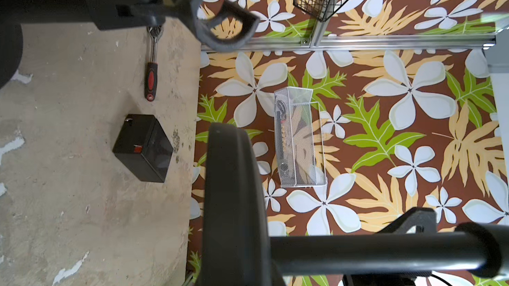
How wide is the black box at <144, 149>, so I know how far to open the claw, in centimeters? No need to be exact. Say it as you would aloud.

ten centimetres

